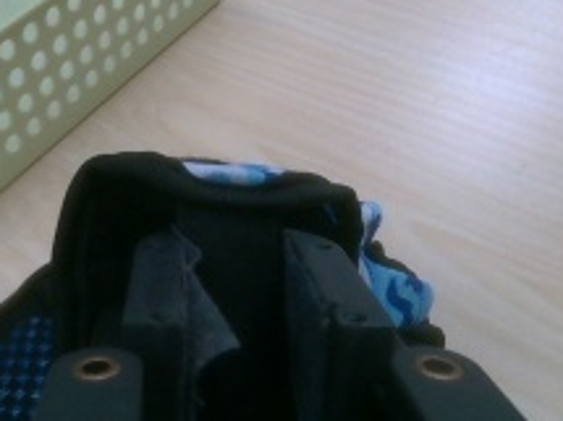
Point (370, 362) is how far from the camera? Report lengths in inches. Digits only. 2.9
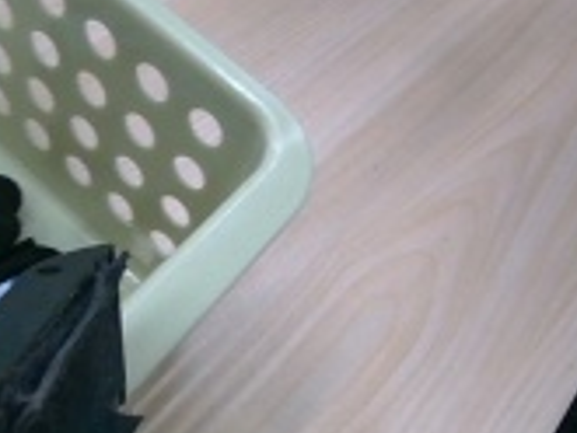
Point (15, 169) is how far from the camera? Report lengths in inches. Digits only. 8.4
